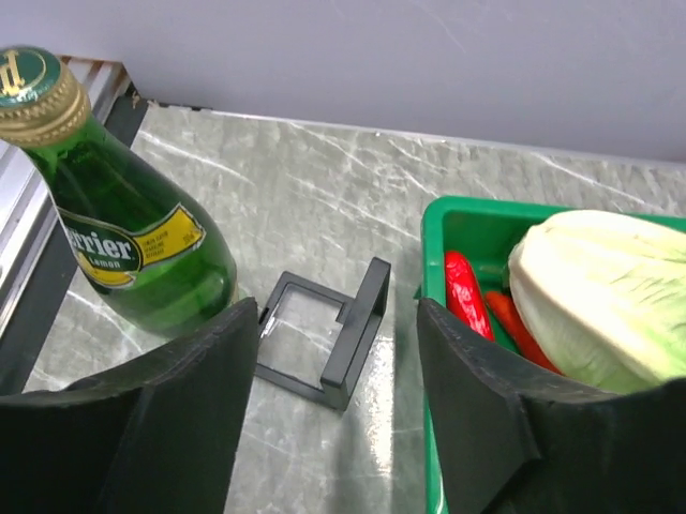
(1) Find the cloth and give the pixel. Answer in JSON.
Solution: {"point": null}
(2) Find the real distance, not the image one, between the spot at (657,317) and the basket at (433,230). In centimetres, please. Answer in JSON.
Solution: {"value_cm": 11.6}
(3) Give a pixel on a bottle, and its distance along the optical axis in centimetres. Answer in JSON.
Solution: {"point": [129, 246], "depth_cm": 16.8}
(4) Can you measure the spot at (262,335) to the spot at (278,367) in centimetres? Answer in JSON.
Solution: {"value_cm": 2.4}
